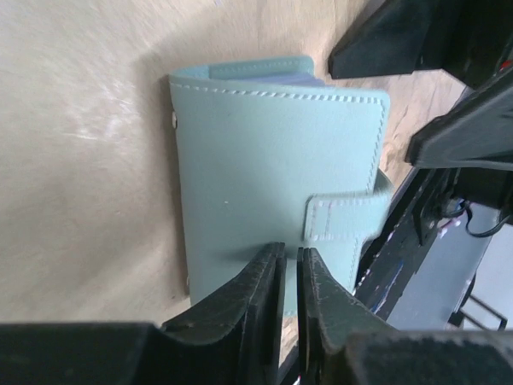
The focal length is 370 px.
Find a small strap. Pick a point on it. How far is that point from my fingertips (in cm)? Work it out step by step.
Where the fingertips would meet: pixel (291, 252), depth ~ 14.8 cm
Small strap: pixel (343, 215), depth ~ 14.9 cm
Forward = object depth - fingertip depth = 14.9 - 14.8 = 0.1 cm
Right of the fingertips ~ 2.1 cm
Down from the fingertips ~ -1.5 cm
Distance = sqrt(forward**2 + right**2 + down**2) = sqrt(0.1**2 + 2.1**2 + (-1.5)**2) = 2.6 cm
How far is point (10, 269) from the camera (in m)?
0.109
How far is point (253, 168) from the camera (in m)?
0.133
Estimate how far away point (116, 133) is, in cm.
12.2
